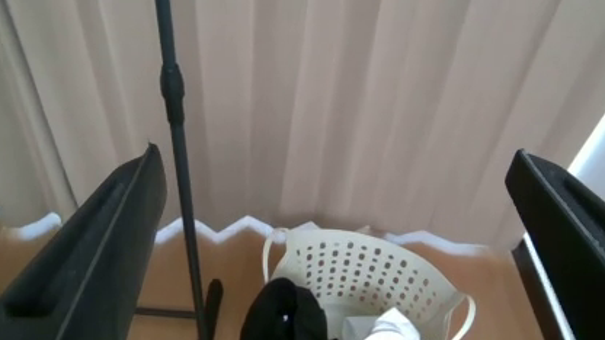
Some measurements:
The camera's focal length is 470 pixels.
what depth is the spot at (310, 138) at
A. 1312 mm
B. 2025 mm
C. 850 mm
A.
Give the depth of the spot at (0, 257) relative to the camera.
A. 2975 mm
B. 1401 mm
B.
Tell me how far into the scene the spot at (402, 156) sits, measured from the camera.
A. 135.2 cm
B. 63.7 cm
A.
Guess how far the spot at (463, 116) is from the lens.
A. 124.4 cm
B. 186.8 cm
A.
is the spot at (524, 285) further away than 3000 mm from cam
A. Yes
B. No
B.
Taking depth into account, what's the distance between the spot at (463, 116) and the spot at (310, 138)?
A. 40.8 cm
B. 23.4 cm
A.
